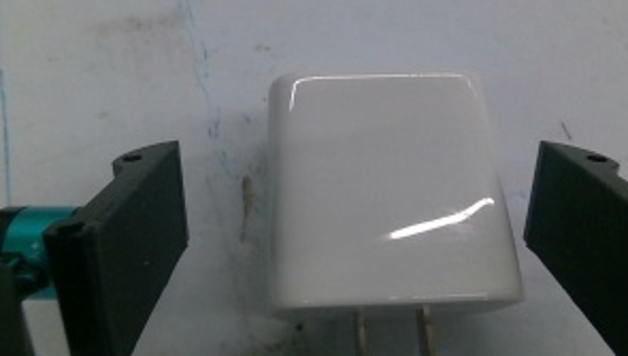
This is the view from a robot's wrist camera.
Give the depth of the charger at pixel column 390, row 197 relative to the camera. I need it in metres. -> ~0.089 metres.
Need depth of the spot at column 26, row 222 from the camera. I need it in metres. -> ~0.072 metres.
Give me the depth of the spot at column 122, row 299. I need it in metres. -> ~0.070 metres.
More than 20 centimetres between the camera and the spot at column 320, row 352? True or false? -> False.
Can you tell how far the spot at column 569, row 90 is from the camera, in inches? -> ~5.2 inches.
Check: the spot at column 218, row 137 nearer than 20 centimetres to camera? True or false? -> True.
